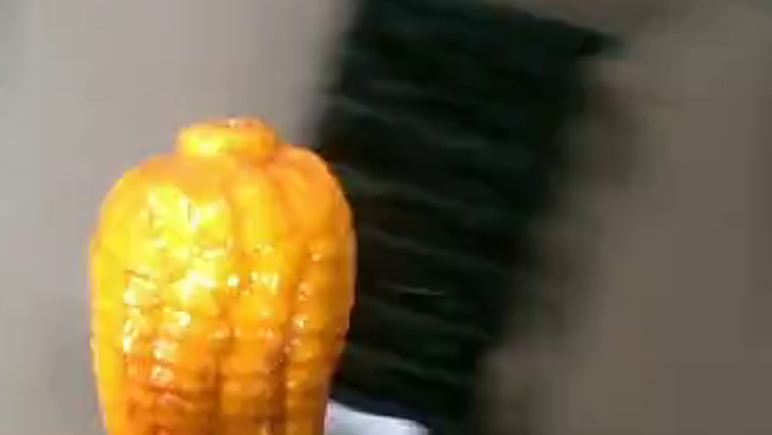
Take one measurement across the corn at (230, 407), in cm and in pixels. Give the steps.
Real size ≈ 3.5 cm
Endpoints: (101, 407), (325, 407)
Apparent size = 325 − 101 = 224 px
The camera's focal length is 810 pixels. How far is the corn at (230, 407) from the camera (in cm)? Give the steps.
Depth = focal length × real size ÷ apparent size = 810 × 3.5 ÷ 224 = 12.7 cm
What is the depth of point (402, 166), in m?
0.382
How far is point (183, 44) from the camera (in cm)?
42.9
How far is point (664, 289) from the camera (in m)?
0.418
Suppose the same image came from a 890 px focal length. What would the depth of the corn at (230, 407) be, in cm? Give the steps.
Depth = focal length × real size ÷ apparent size = 890 × 3.5 ÷ 224 = 13.9 cm
